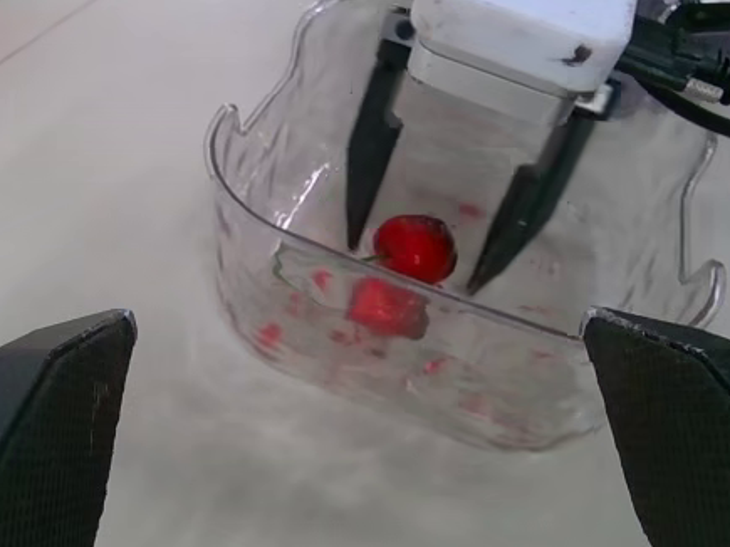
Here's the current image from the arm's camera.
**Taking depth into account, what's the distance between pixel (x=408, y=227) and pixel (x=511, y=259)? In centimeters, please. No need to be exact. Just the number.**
4

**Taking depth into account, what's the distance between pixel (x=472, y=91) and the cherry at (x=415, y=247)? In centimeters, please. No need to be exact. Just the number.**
10

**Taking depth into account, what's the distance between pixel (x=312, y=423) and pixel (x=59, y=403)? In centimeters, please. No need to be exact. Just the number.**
15

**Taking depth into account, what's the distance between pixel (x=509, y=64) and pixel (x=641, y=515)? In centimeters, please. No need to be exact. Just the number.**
9

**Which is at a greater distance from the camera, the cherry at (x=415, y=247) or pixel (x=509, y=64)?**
cherry at (x=415, y=247)

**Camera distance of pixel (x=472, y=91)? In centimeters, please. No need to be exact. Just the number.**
16

